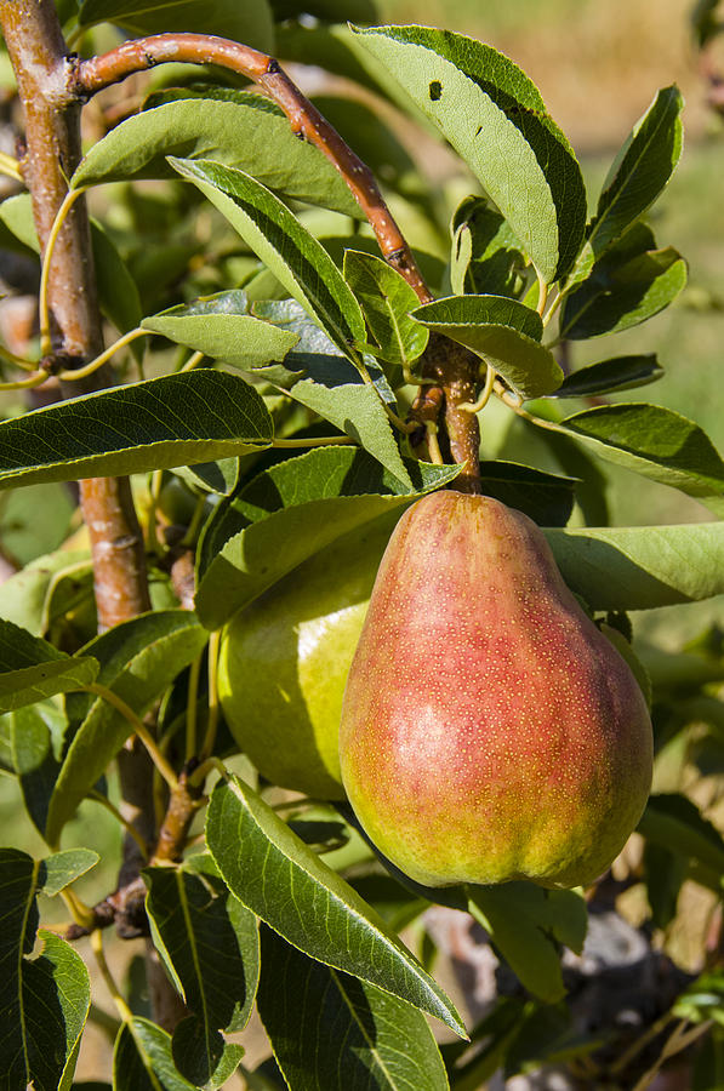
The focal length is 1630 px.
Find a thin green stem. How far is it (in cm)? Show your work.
Pixel: (46, 267)
Endpoints: (40, 353), (69, 189)
Size in the image = √((69 − 40)² + (353 − 189)²) = 167 px
Physical size ≈ 4.3 cm
Depth = focal length × physical size ÷ size in the image = 1630 × 4.3 ÷ 167 = 42.0 cm
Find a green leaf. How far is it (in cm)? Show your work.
Pixel: (218, 142)
Endpoints: (97, 142), (337, 171)
Size in the image = √((337 − 97)² + (171 − 142)²) = 242 px
Physical size ≈ 6.1 cm
Depth = focal length × physical size ÷ size in the image = 1630 × 6.1 ÷ 242 = 41.1 cm
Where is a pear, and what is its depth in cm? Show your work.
Pixel: (489, 709)
Endpoints: (434, 495), (532, 880)
Size in the image = √((532 − 434)² + (880 − 495)²) = 397 px
Physical size ≈ 9.0 cm
Depth = focal length × physical size ÷ size in the image = 1630 × 9.0 ÷ 397 = 37.0 cm
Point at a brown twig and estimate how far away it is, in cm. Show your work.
Pixel: (280, 95)
Endpoints: (137, 39), (431, 296)
Size in the image = √((431 − 137)² + (296 − 39)²) = 390 px
Physical size ≈ 9.5 cm
Depth = focal length × physical size ÷ size in the image = 1630 × 9.5 ÷ 390 = 39.7 cm
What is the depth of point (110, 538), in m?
0.45
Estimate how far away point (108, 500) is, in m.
0.45
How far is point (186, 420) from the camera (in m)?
0.37
